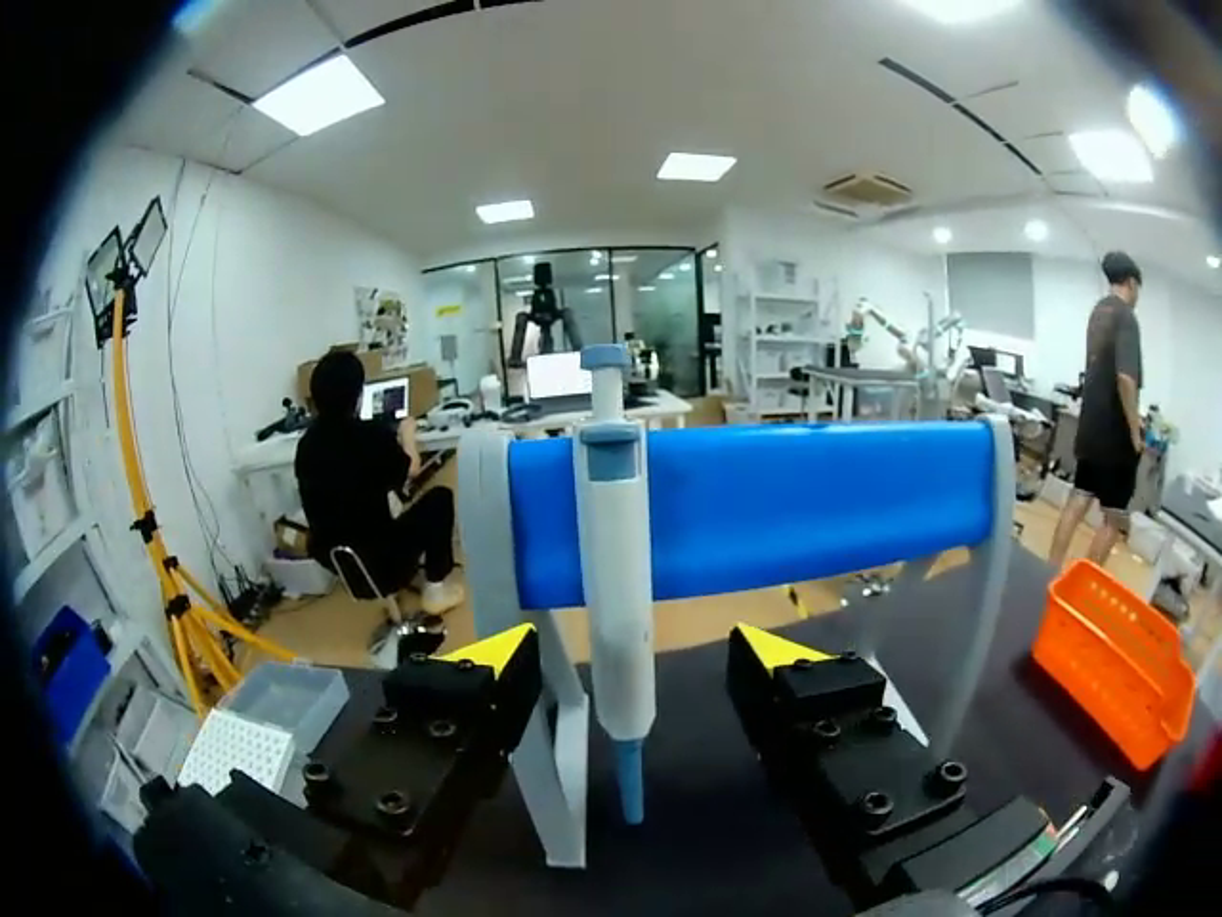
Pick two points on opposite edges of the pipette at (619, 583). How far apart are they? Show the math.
Physical size ~ 2.3 cm
Edge pixels: (583, 585), (651, 582)
Size in the image = sqrt((651 - 583)**2 + (585 - 582)**2) = 68 px
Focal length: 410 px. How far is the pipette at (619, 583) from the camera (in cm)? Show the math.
Depth = focal length * physical size / size in the image = 410 * 2.3 / 68 = 13.9 cm
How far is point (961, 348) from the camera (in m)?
2.191
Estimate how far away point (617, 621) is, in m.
0.130
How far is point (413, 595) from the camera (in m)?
1.668
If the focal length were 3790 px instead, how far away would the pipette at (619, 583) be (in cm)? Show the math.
Depth = focal length * physical size / size in the image = 3790 * 2.3 / 68 = 128.2 cm
